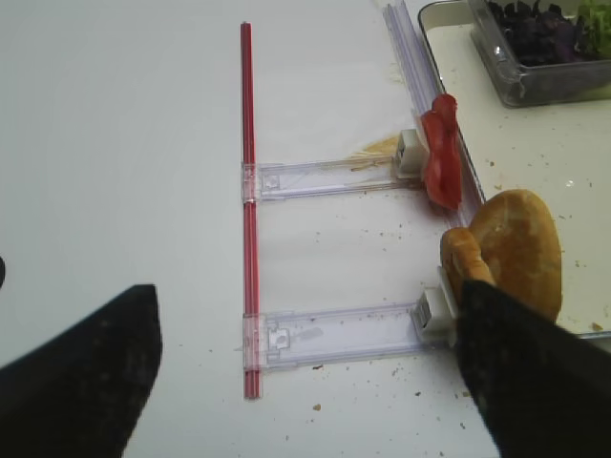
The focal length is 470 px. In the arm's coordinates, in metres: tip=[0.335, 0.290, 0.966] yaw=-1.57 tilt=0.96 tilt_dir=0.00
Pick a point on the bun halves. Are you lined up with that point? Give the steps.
Bun halves: pixel (511, 253)
Where the gripper would land if lowered vertically: (305, 436)
Offset right in the picture ≈ 0.123 m
Offset up in the picture ≈ 0.089 m
Picture right, in the arm's axes = (cos(yaw), sin(yaw)) = (cos(-1.57), sin(-1.57)) = (0.001, -1.000)
Picture up, in the arm's axes = (-sin(yaw), cos(yaw)) = (1.000, 0.001)
Move = offset right · picture right + offset up · picture up = 0.123 · (0.001, -1.000) + 0.089 · (1.000, 0.001) = (0.089, -0.123) m
Target = tip + move = (0.335, 0.290) + (0.089, -0.123) = (0.424, 0.167) m
Length of the move = √(0.089² + (-0.123)²) = 0.152 m
Lined up (within 0.02 m)? 0.152 ≥ 0.02, so no
